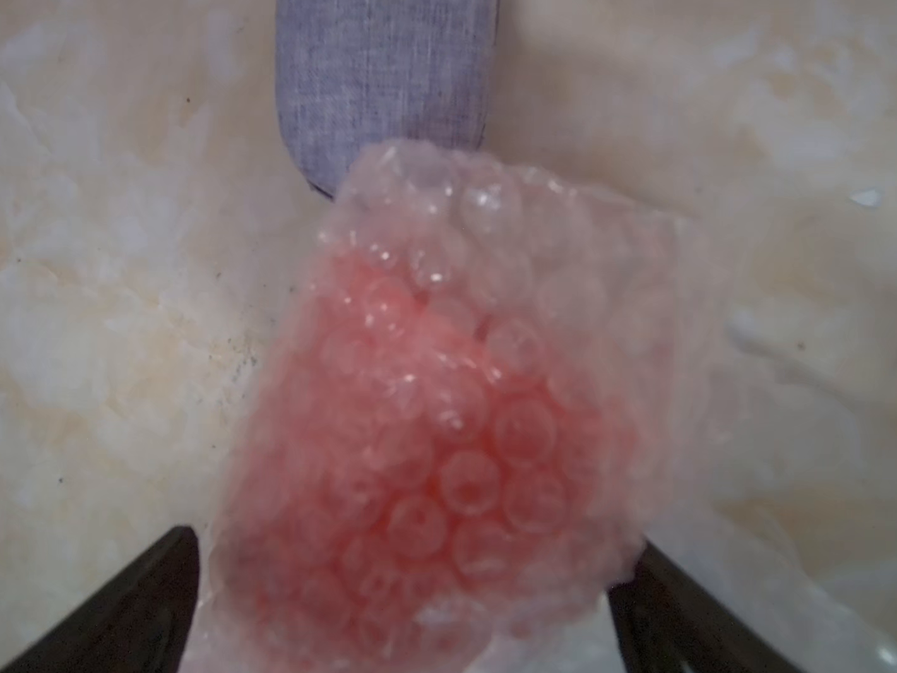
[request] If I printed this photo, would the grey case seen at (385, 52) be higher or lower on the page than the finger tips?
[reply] higher
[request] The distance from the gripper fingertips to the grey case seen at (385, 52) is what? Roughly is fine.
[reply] 11 centimetres
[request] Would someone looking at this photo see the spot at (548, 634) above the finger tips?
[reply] no
